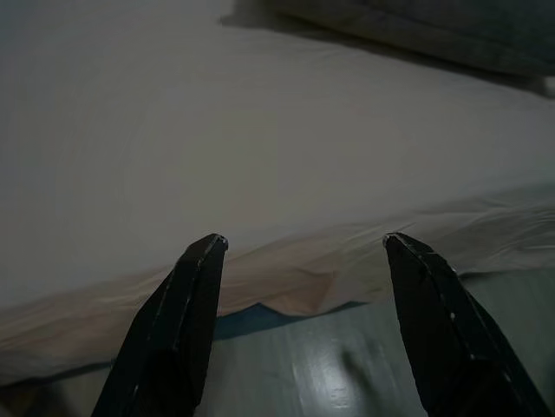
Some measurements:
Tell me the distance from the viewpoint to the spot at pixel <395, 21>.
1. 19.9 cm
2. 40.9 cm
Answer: 2
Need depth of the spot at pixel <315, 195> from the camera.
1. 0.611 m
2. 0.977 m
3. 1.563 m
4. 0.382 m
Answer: 4
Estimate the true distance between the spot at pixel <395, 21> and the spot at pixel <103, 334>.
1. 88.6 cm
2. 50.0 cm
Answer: 2
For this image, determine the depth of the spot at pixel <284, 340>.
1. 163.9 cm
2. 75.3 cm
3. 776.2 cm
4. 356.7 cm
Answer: 2
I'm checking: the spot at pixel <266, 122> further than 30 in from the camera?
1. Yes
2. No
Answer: 2
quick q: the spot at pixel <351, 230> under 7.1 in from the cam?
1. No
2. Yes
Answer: 1
